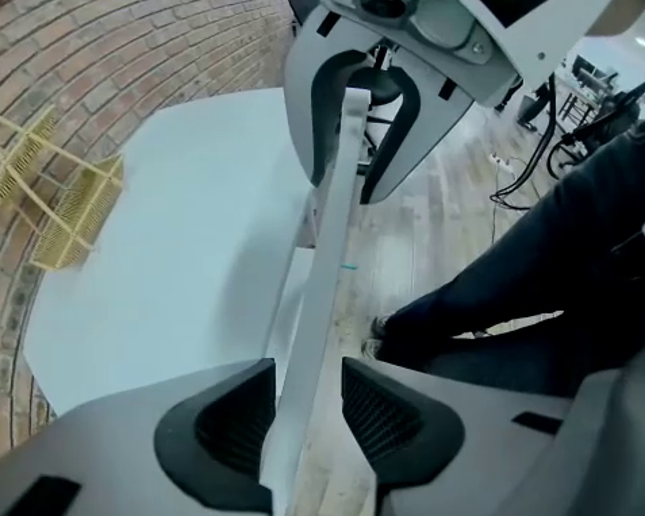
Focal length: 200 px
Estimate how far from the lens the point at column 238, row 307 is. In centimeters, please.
It's 20.7cm away.
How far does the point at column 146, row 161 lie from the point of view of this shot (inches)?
About 13.3in.
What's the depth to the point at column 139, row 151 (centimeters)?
36.1cm, roughly.
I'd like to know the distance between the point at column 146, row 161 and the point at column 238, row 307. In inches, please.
Just about 16.5in.
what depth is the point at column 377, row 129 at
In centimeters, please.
Looks like 146.3cm.
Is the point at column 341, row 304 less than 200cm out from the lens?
yep
